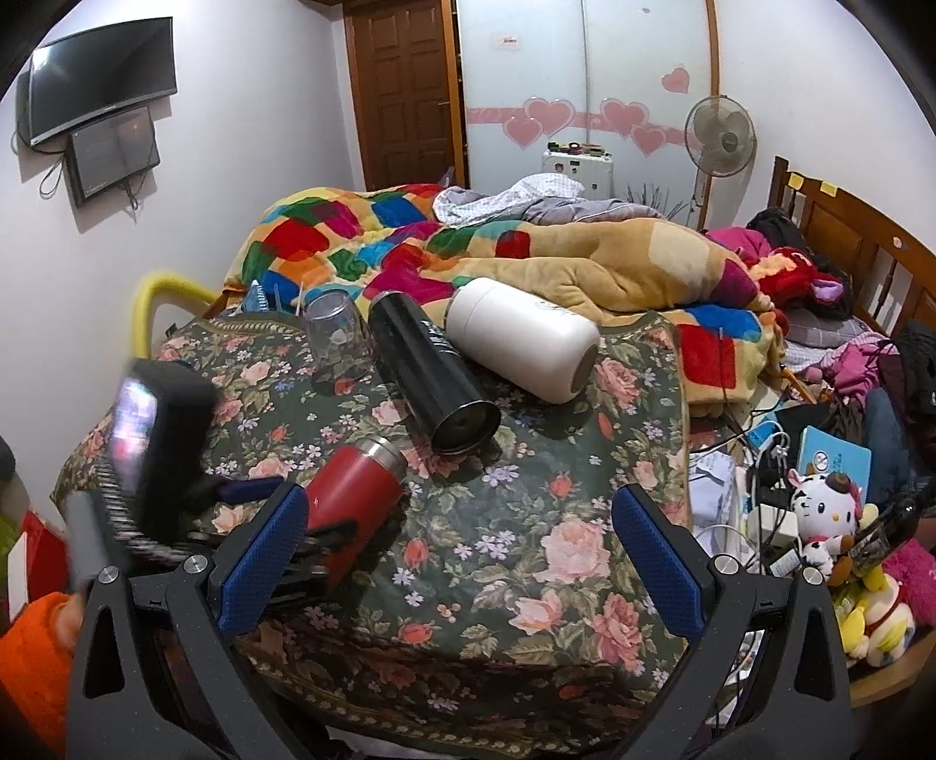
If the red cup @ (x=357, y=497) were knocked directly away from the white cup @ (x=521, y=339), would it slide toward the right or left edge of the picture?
Left.
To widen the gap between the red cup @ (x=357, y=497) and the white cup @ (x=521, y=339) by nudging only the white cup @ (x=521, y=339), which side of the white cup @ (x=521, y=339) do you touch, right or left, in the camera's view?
Left.
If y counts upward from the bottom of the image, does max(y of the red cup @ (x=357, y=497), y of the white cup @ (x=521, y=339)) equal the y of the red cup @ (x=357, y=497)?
No.
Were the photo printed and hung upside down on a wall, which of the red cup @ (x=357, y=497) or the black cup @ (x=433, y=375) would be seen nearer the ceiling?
The red cup.
